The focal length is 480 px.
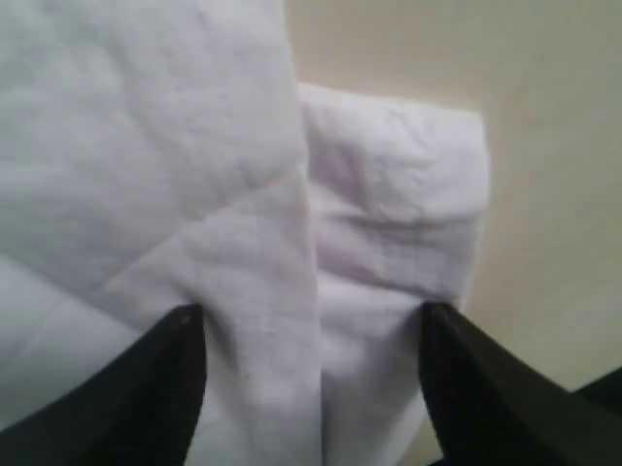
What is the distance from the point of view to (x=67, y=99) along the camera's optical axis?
0.09 m

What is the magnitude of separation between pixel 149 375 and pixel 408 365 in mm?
70

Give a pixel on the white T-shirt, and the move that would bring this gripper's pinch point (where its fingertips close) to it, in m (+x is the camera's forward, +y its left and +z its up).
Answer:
(194, 175), offset (-0.020, 0.025, 0.039)

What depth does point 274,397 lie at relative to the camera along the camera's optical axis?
0.13 meters

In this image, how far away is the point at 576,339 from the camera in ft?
0.40

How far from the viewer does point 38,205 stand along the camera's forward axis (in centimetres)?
10.1

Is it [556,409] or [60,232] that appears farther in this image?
[60,232]

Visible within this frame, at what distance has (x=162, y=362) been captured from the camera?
8.9 centimetres

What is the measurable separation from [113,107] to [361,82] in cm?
4.8

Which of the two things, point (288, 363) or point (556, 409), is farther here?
point (288, 363)

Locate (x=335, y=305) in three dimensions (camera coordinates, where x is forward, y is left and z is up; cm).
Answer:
(11.7, -0.7, -2.3)

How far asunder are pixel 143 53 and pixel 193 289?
2.10 inches

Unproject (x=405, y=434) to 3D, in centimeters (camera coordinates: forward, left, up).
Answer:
(14.2, -2.8, -6.6)

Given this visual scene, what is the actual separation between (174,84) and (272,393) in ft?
0.27

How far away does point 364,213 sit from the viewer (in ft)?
0.34

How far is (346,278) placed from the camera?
114mm

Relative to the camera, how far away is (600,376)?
0.13m
